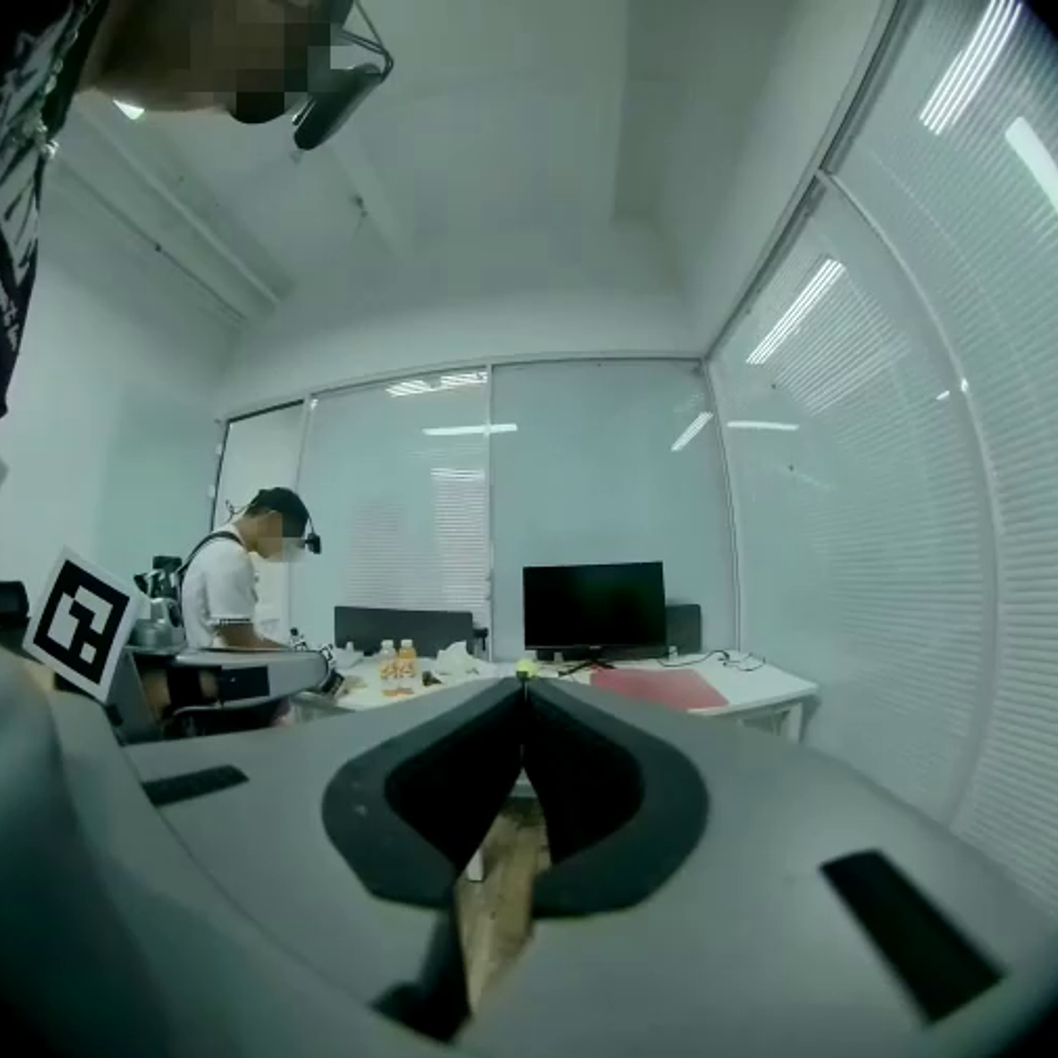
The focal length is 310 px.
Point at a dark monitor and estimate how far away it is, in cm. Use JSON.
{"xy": [578, 607], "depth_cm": 135.6}
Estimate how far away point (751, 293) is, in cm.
105.3
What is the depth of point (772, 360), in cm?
103.2
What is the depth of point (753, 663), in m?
1.14
